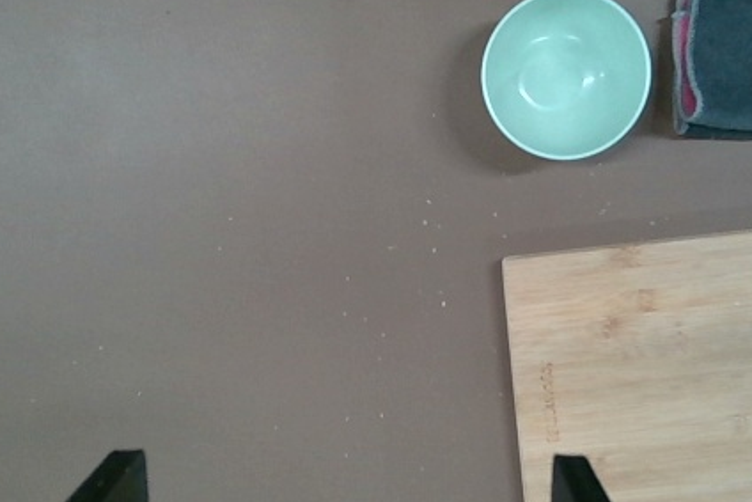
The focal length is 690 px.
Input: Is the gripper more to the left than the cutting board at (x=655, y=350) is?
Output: Yes.
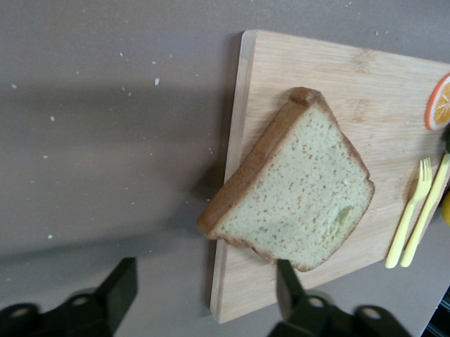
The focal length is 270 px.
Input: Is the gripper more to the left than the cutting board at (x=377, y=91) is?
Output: Yes.
